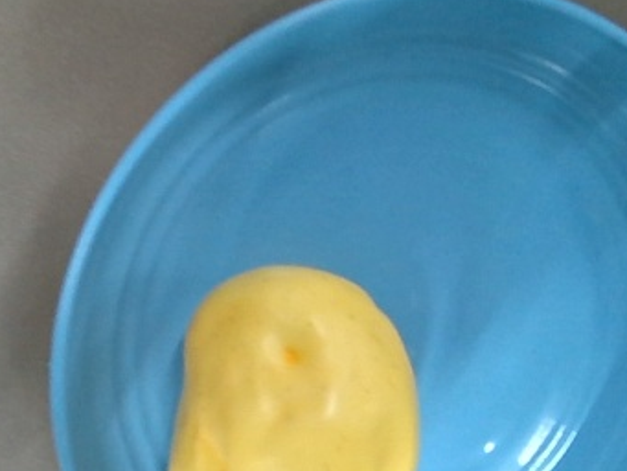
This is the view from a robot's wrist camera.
what depth is point (570, 444) at

22.9 centimeters.

Depth check: is point (622, 339) in front of point (456, 52) from the camera's point of view? Write 1 for yes and 0 for no.

0

distance camera point (148, 264)

18.6 centimeters.

